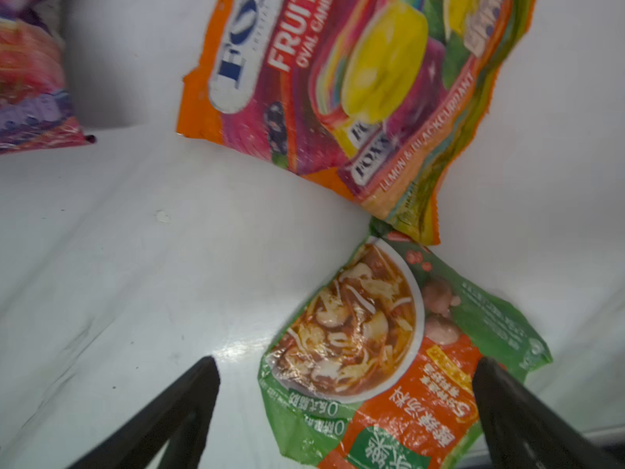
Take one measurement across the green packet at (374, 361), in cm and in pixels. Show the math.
Real size ≈ 12.5 cm
Endpoints: (304, 303), (473, 442)
Size in the image = sqrt((473 - 304)^2 + (442 - 303)^2) = 219 px
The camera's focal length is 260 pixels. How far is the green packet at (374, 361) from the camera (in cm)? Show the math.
Distance from the camera = focal length * real size / size in the image = 260 * 12.5 / 219 = 14.8 cm
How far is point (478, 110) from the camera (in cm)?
13.3
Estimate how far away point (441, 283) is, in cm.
14.2
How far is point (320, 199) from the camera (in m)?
0.16
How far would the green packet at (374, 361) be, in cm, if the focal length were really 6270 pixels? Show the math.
Distance from the camera = focal length * real size / size in the image = 6270 * 12.5 / 219 = 357.9 cm
